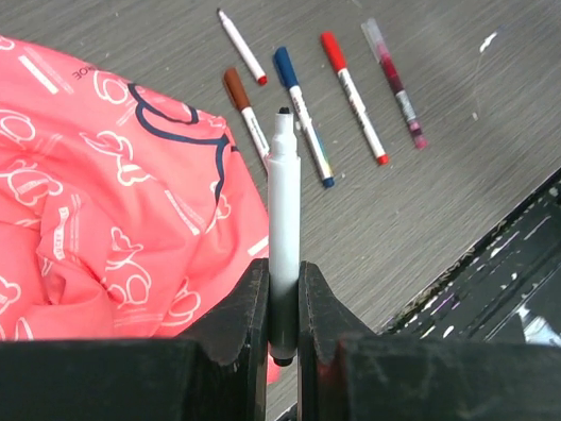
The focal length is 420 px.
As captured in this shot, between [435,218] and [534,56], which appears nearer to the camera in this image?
[435,218]

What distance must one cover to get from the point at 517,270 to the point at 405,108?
0.190 m

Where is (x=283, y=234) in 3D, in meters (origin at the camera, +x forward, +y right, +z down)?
(0.118, 0.001, 0.007)

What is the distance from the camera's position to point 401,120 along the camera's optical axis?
41.1 cm

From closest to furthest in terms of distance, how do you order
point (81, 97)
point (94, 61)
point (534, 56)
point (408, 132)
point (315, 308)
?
point (315, 308) < point (81, 97) < point (94, 61) < point (408, 132) < point (534, 56)

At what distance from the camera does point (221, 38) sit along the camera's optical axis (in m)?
0.401

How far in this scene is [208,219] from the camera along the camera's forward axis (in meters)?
0.319

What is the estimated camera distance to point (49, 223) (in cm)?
27.2

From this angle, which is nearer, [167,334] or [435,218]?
[167,334]

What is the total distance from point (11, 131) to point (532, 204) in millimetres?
462

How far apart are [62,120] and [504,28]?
45.4cm

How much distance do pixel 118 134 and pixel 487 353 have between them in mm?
343

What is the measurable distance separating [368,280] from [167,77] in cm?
25.9

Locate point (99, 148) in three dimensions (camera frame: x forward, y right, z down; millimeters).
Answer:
(306, -132, -45)

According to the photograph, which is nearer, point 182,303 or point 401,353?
point 401,353

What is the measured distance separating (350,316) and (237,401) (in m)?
0.037

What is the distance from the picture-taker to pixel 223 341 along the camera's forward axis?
77mm

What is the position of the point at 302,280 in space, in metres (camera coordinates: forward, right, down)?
(0.121, 0.006, 0.020)

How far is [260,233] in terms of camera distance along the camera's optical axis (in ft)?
1.106

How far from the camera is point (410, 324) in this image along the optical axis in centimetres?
36.7

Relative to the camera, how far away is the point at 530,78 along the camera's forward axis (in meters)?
0.447

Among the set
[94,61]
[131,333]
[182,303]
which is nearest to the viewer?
[131,333]

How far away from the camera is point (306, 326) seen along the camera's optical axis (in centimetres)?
8.8
